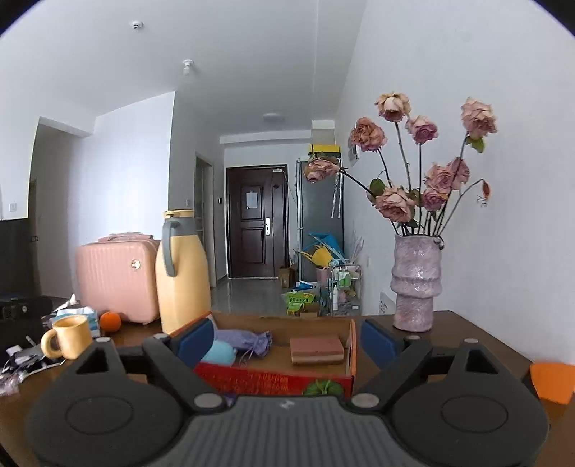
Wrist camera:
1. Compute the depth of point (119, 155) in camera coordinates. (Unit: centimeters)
Maybe 269 centimeters.
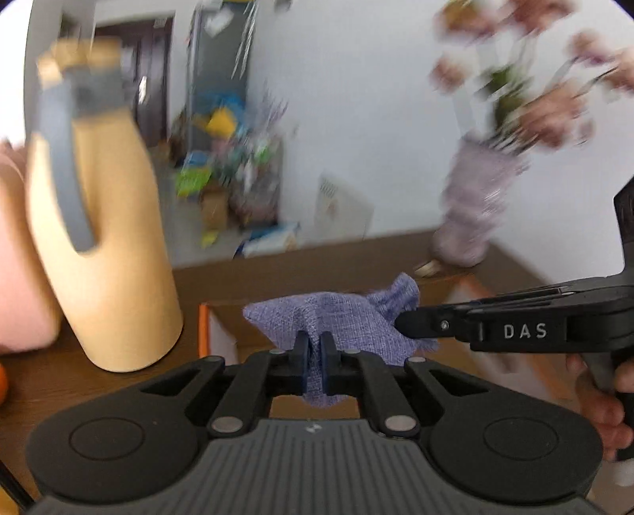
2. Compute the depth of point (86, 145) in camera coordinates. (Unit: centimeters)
Maybe 15 centimeters.
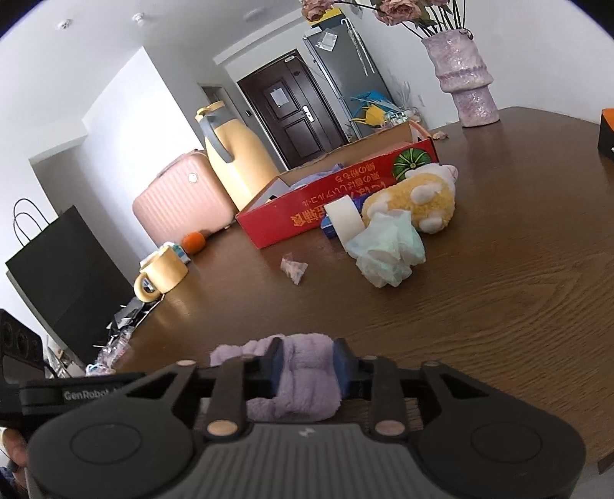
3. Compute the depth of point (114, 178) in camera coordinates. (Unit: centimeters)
Maybe 289 centimeters.
